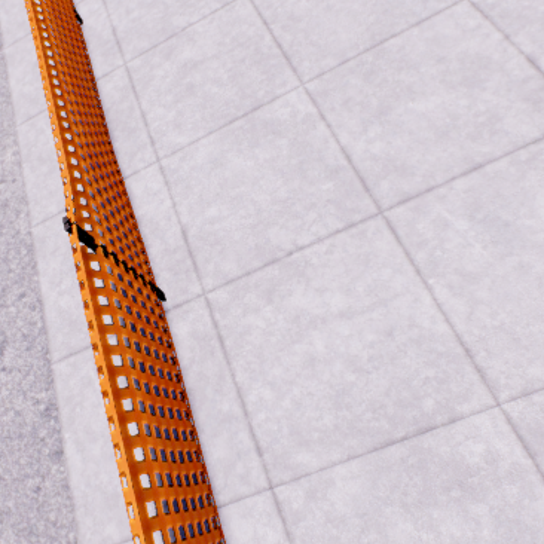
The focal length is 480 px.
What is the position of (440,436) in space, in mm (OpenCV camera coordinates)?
(837, 838, 2605)

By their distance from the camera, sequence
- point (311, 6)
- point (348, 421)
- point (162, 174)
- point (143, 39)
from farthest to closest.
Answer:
point (143, 39)
point (311, 6)
point (162, 174)
point (348, 421)

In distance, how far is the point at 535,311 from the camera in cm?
273

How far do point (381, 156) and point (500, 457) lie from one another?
1864 millimetres

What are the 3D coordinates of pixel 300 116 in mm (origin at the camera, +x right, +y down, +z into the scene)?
(191, -1143, 3550)

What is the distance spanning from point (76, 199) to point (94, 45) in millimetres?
2759

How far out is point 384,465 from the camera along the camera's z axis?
2.60 m

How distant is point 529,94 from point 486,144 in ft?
1.40

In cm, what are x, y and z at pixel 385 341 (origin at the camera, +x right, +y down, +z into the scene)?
(62, 39, 284)

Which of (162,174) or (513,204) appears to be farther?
(162,174)

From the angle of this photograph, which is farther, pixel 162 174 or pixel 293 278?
pixel 162 174

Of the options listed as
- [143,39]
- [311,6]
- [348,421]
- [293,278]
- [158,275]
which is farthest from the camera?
[143,39]

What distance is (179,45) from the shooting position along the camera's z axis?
4.15 meters

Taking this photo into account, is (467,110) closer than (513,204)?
No

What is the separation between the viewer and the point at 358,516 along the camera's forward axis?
2543mm

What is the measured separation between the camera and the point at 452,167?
3.14m

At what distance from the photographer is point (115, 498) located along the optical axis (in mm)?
2821

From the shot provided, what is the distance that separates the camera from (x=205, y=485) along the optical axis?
2531mm

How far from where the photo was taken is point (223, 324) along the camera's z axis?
10.1ft

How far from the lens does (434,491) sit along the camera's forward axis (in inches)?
99.3

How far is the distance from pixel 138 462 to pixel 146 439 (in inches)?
4.7

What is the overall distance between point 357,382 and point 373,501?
60 centimetres

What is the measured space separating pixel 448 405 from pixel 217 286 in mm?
1504
